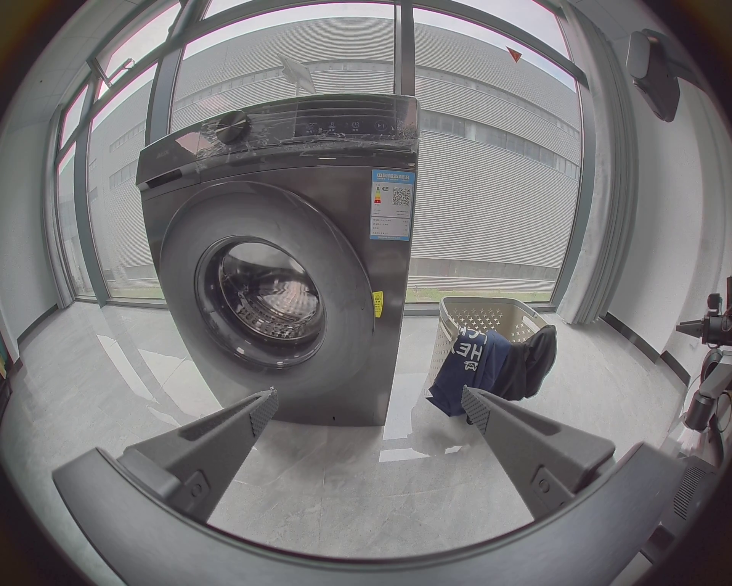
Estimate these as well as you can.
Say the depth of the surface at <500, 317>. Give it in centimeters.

74.2 centimeters

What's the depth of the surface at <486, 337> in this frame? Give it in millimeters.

472 millimeters

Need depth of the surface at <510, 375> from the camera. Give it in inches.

19.4 inches

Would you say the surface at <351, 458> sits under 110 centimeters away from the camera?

Yes

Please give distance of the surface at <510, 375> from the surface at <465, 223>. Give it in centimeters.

90.9 centimeters

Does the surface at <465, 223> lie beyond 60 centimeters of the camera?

Yes

